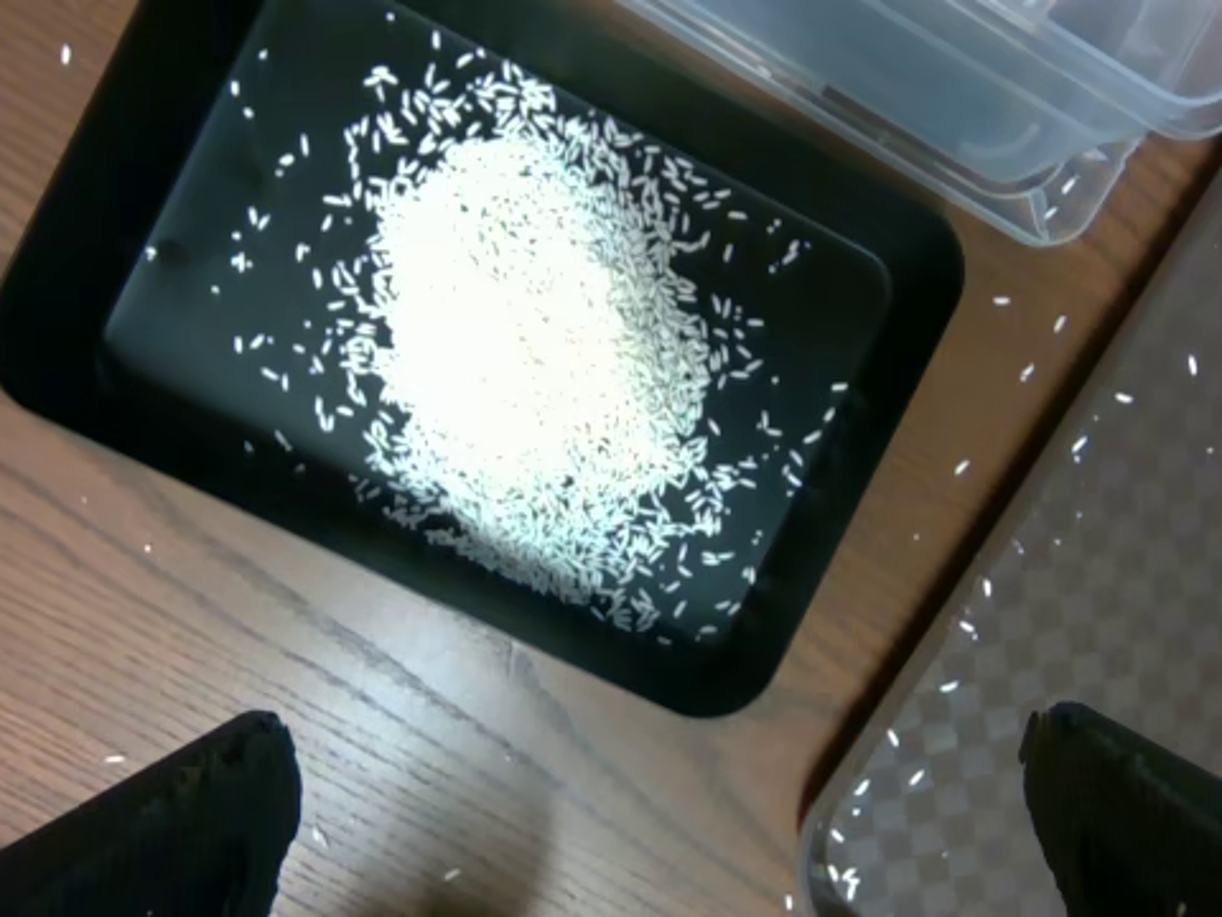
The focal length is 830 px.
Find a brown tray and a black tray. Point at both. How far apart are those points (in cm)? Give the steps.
Brown tray: pixel (1172, 612), depth ≈ 32.0 cm
Black tray: pixel (115, 360), depth ≈ 28.8 cm
Difference in the image plane ≈ 40.3 cm
Depth difference = 32.0 - 28.8 = 3.2 cm
Distance = √(difference in the image plane² + depth difference²) = √(40.3² + 3.2²) = 40.4 cm
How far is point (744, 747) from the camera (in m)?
0.31
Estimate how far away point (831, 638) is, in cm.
31.4
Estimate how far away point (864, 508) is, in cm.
31.3
